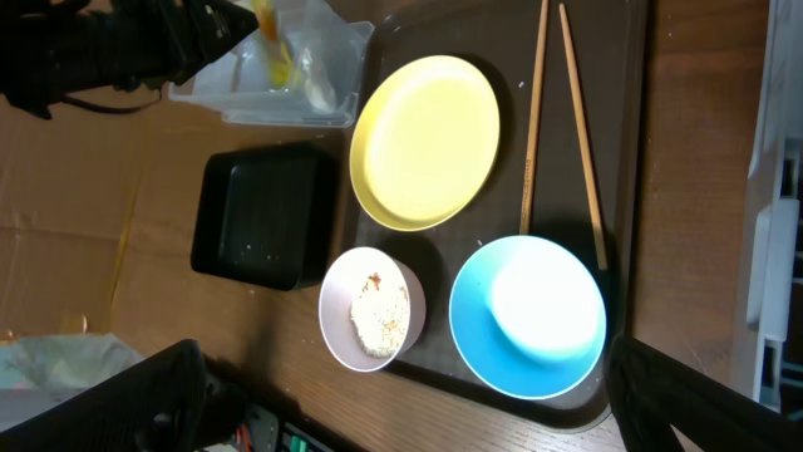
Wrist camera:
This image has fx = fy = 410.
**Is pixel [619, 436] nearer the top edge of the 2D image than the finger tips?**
no

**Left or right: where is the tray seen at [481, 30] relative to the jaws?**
right

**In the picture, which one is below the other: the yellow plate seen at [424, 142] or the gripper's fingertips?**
the gripper's fingertips

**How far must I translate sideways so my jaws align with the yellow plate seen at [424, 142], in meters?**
right: 0.026

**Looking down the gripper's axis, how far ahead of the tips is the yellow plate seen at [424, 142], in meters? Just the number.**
0.362

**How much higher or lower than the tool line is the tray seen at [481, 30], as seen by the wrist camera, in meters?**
up: 0.079

